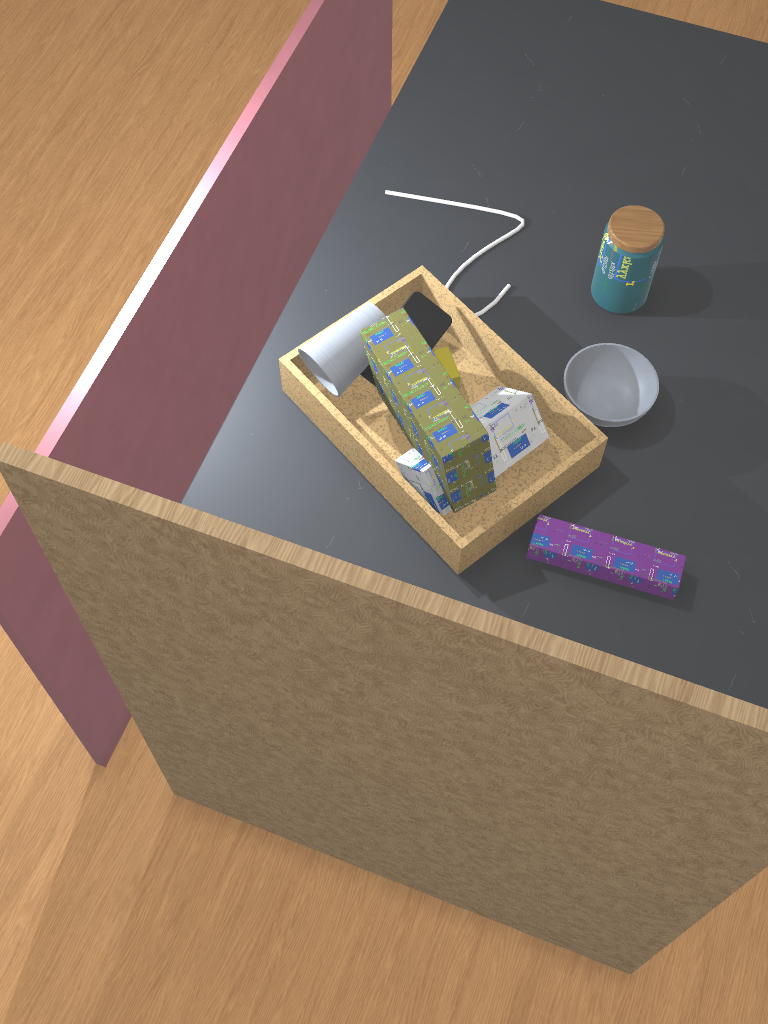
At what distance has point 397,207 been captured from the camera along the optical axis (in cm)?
190.5

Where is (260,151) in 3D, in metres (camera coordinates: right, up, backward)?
(-0.195, 0.568, -1.916)

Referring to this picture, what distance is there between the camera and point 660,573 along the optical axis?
61.46 inches

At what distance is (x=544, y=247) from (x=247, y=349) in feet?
1.927

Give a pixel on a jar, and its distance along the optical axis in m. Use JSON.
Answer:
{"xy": [627, 259], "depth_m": 1.696}

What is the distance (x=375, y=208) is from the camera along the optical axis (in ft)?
6.245

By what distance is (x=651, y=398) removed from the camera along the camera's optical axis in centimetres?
169.0

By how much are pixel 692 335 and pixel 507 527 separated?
447 mm

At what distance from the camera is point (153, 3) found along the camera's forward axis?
3134mm

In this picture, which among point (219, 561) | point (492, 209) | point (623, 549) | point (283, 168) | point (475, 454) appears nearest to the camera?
point (219, 561)

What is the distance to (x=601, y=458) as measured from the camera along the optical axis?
1660 millimetres

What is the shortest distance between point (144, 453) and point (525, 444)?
60.4cm

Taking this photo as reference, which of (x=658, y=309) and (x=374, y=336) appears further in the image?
(x=658, y=309)

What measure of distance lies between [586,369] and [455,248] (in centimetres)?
30.0

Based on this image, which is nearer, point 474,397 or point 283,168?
point 474,397

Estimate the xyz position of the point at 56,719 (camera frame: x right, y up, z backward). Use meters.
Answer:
(-0.596, -0.378, -2.215)

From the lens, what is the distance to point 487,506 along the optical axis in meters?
1.646

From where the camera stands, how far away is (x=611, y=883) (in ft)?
5.205
